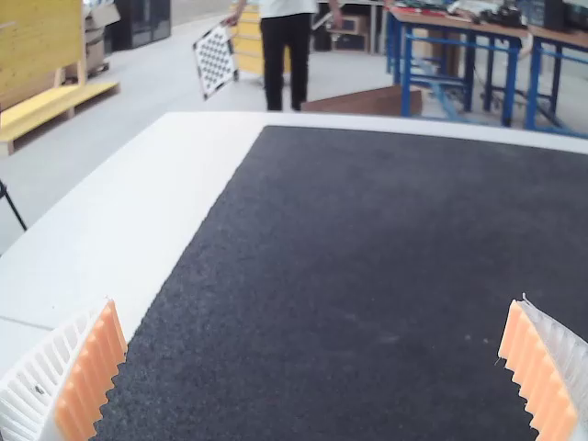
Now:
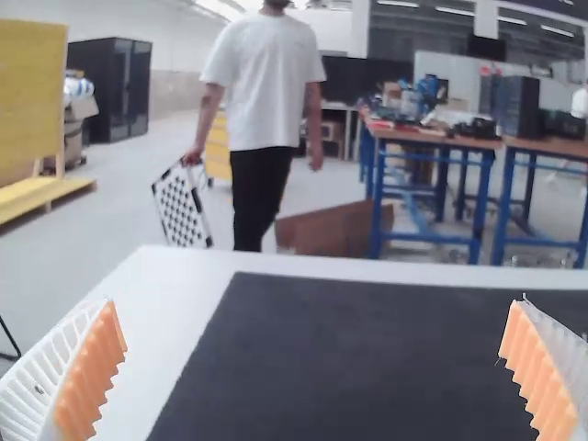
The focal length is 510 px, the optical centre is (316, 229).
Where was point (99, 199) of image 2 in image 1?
[123, 100]
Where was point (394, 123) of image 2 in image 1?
[420, 9]
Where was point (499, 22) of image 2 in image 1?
out of view
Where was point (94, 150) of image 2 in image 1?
[116, 56]
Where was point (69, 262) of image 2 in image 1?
[93, 160]
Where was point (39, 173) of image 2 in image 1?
[61, 83]
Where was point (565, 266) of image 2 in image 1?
out of view
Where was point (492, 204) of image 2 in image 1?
[520, 96]
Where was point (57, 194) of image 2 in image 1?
[80, 99]
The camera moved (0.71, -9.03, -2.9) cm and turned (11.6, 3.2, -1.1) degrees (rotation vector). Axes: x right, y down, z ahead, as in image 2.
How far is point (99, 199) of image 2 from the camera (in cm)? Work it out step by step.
In image 1: (123, 100)
Lens distortion: too large to triangulate
Estimated depth: about 455.0 cm
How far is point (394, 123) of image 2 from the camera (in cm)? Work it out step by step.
In image 1: (420, 9)
Lens distortion: too large to triangulate
Estimated depth: about 345.4 cm
